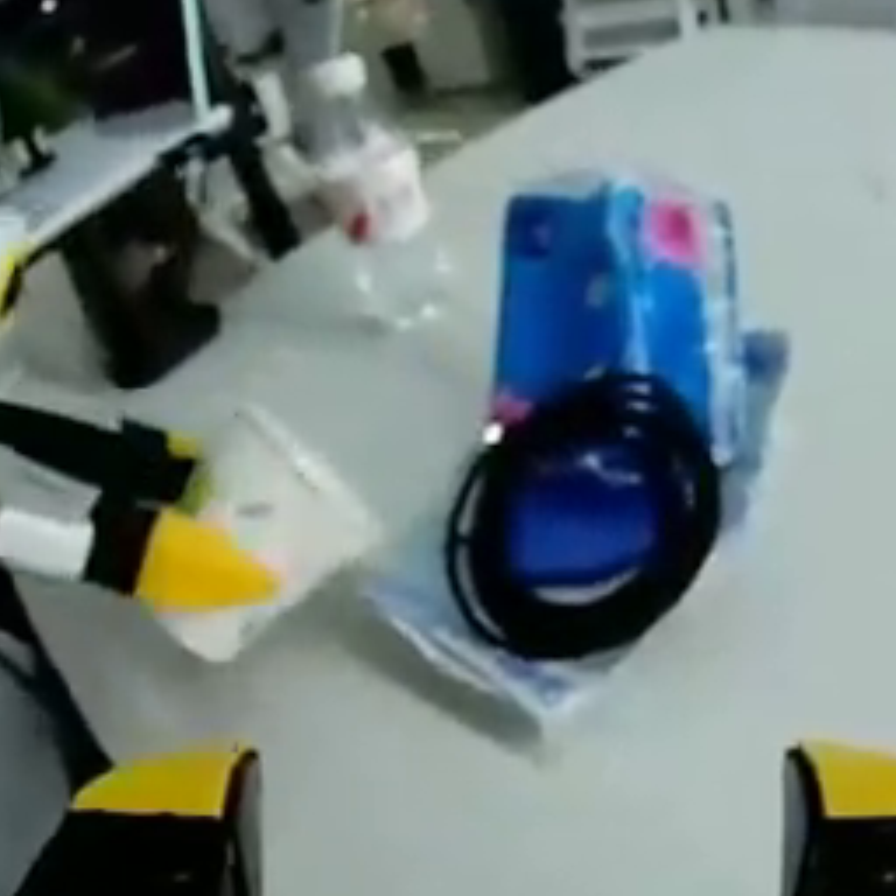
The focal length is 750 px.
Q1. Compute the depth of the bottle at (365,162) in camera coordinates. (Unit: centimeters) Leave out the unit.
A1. 41.2

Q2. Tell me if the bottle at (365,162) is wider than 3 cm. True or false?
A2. true

